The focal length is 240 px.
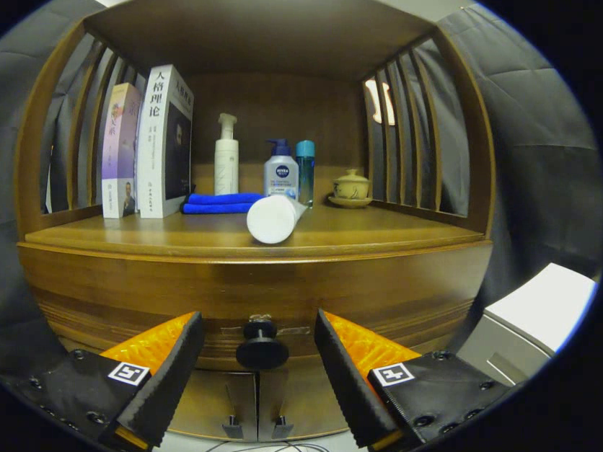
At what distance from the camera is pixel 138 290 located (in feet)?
0.457

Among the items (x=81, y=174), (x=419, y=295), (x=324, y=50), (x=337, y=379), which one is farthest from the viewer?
(x=324, y=50)

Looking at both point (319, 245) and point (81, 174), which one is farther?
point (81, 174)

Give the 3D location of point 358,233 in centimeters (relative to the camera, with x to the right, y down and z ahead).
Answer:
(5.6, 0.9, 22.8)

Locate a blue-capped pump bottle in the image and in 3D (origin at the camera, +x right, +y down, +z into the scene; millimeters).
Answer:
(280, 170), at (-33, -107, 388)

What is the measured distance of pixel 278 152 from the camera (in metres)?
0.385

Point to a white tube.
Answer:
(273, 217)

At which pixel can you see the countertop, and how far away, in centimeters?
(374,231), 24.1 centimeters

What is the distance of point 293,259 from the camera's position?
0.167 metres

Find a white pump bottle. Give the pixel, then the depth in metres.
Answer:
[226,156], 0.371 metres

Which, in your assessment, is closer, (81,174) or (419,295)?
(419,295)

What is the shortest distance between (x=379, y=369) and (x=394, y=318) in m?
0.136

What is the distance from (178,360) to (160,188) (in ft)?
0.847

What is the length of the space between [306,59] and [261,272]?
0.510 metres

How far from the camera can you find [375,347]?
0.330 ft

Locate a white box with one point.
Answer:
[534,314]

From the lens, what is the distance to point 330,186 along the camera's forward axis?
539mm

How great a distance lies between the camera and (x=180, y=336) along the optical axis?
0.333ft

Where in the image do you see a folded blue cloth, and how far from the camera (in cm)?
(219, 200), 33.0 cm

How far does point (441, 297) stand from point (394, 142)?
1.193 feet

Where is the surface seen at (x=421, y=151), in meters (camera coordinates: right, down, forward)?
(0.211, -0.144, 0.351)

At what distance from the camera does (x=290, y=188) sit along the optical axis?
40.0cm

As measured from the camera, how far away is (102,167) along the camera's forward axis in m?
0.233
